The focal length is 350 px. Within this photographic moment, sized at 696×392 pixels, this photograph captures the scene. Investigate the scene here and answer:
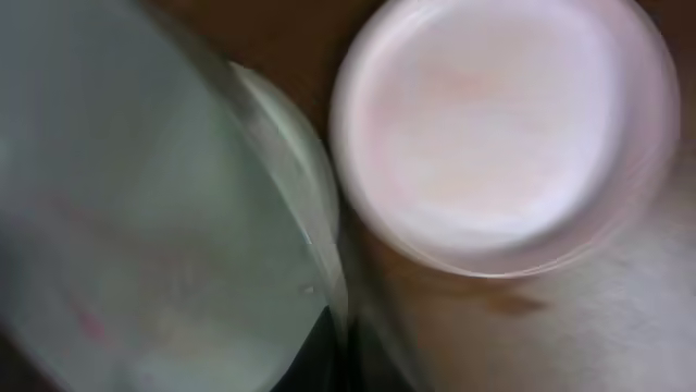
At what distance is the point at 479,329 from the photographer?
240 millimetres

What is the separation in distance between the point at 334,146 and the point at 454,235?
0.327 feet

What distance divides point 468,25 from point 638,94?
0.114 m

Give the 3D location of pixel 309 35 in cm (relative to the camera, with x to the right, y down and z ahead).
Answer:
(-2.5, -11.0, 24.3)

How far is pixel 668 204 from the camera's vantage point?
8.72 inches

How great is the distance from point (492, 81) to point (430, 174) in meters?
0.072

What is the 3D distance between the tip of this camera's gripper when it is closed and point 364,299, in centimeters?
15.9

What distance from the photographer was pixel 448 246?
0.769ft

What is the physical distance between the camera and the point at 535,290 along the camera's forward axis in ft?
0.769

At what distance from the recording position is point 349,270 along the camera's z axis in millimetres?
248

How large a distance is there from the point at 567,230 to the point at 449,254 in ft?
0.252

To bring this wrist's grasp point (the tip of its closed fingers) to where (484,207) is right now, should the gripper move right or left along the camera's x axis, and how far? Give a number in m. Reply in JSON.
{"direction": "right", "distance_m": 0.093}

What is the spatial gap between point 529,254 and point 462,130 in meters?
0.093

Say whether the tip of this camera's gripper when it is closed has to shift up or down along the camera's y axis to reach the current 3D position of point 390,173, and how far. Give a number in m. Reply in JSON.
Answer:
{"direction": "up", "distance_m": 0.049}

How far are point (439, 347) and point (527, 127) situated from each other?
15.9cm

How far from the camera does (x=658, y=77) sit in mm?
215

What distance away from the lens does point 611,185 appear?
0.730 ft

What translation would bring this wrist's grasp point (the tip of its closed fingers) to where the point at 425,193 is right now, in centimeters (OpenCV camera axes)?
(5.4, -3.6, 14.1)

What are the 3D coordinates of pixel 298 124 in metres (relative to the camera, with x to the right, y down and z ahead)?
(-0.031, -0.047, 0.237)

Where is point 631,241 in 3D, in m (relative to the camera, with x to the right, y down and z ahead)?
(0.185, 0.030, 0.225)

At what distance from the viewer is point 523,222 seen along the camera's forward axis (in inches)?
9.10

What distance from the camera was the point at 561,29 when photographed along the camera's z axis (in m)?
0.220
